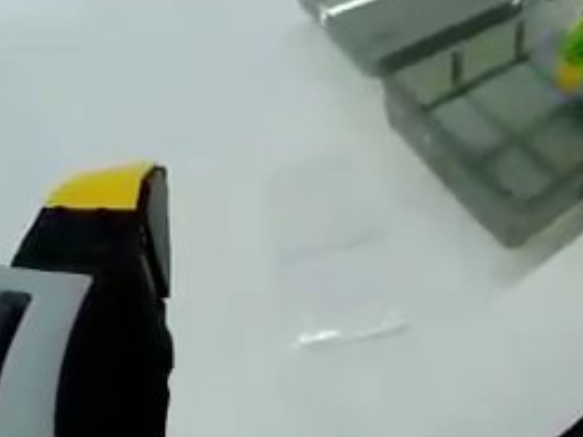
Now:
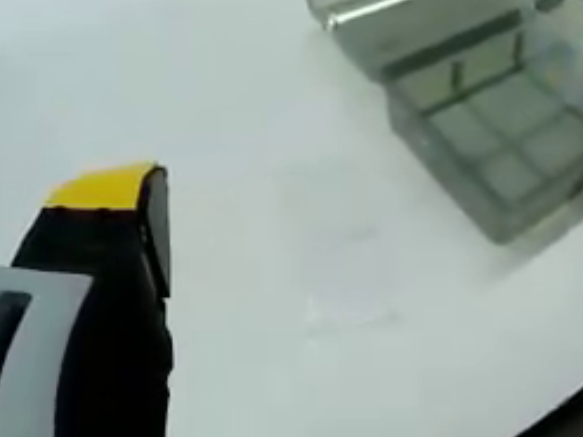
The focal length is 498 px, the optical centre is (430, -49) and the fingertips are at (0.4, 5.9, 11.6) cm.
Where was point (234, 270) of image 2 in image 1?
[228, 279]
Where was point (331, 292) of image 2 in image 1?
[330, 302]
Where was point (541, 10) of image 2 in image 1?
out of view
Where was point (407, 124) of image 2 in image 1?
[406, 119]
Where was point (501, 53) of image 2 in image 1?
[502, 43]
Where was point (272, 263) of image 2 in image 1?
[267, 271]
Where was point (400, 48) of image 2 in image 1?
[396, 40]
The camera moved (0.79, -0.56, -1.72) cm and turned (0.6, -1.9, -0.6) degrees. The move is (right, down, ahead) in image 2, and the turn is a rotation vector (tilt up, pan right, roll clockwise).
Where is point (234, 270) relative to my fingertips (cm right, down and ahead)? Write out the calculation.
Same point in image 1: (228, 279)
Lens distortion: too large to triangulate
Depth by eye ≈ 19.7 cm
Right of the camera ≈ -9.7 cm
Down from the camera ≈ 15.9 cm
Offset = (right, down, depth) - fingertips = (-9.7, 15.9, 19.7) - (0.4, 5.9, 11.6) = (-10.1, 10.0, 8.1) cm
If I closed now, would that point be between the fingertips? no
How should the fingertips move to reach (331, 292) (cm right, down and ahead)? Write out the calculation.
Same point in image 1: (330, 302)
Lens distortion: too large to triangulate
Depth by eye ≈ 19.2 cm
Right of the camera ≈ -4.7 cm
Down from the camera ≈ 16.1 cm
Offset = (right, down, depth) - fingertips = (-4.7, 16.1, 19.2) - (0.4, 5.9, 11.6) = (-5.1, 10.2, 7.6) cm
If I closed now, would that point be between the fingertips? no
